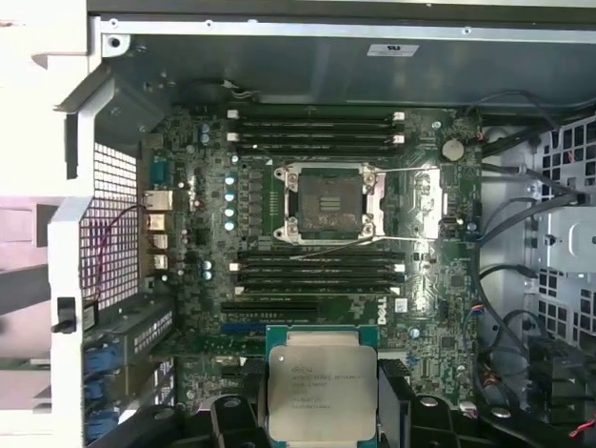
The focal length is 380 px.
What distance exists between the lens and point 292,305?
1.149 ft

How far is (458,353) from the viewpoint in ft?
1.171

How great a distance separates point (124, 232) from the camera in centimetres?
28.8

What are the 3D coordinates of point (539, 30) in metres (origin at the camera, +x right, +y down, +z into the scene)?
(0.132, -0.105, 0.204)

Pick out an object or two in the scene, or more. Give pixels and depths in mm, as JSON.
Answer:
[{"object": "cpu", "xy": [321, 387], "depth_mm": 143}, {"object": "green motherboard", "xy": [444, 282], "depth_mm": 357}, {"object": "socket", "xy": [328, 201], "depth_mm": 351}]

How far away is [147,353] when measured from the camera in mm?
279

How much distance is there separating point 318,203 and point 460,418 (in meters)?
0.259

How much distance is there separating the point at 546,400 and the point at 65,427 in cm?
33.3

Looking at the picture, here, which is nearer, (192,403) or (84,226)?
(84,226)

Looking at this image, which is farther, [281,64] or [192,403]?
[192,403]

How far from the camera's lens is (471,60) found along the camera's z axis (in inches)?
9.87

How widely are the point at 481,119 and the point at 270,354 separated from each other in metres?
0.319

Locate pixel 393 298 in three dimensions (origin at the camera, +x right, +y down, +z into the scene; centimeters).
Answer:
(9.1, 7.1, 35.6)

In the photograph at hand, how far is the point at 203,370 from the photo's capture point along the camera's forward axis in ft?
1.160

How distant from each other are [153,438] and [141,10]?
0.202m

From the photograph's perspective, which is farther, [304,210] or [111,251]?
[304,210]

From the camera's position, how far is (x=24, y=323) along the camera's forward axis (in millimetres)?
357

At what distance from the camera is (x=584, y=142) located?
1.017ft
